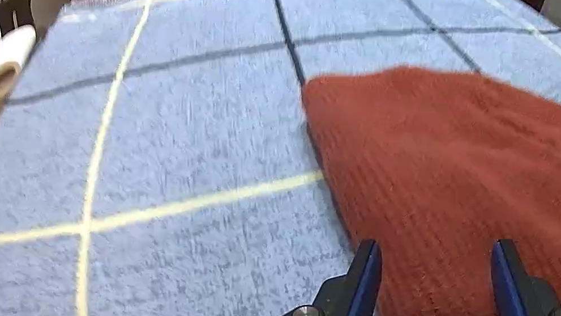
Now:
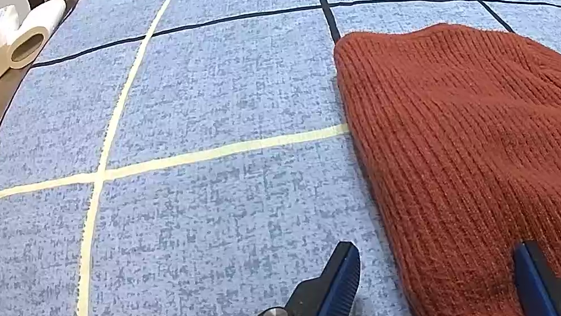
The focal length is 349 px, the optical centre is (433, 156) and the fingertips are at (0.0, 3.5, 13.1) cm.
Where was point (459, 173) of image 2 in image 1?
[426, 217]
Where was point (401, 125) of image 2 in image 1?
[369, 171]
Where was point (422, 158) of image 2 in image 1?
[391, 203]
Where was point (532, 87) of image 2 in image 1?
[489, 129]
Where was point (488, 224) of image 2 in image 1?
[454, 266]
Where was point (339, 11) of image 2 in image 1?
[303, 49]
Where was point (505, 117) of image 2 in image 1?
[465, 159]
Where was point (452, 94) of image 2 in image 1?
[415, 138]
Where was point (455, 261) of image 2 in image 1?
[424, 301]
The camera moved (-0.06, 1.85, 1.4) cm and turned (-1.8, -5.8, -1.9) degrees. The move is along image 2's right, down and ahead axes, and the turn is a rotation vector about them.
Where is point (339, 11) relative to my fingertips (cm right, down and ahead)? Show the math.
Same point in image 1: (303, 49)
Lens distortion: too large to triangulate
Depth ≈ 27.7 cm
Right of the camera ≈ -8.2 cm
Down from the camera ≈ -12.6 cm
From the fingertips = (right, down, depth) − fingertips = (-8.2, -12.6, 27.7) − (0.0, 3.5, 13.1) = (-8.2, -16.1, 14.6) cm
Is that point where the fingertips would close? no
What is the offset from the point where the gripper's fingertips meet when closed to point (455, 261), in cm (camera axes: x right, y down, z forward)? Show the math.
Same point in image 1: (424, 301)
Lens distortion: too large to triangulate
Depth ≈ 11.5 cm
Right of the camera = (x − centre x) × depth / focal length = (455 − 433) × 11.5 / 349 = 0.7 cm
Down from the camera = (y − centre y) × depth / focal length = (261 − 156) × 11.5 / 349 = 3.5 cm
From the fingertips = (right, down, depth) − fingertips = (0.7, 3.5, 11.5) − (0.0, 3.5, 13.1) = (0.7, 0.0, -1.6) cm
Is that point where the fingertips would close? yes
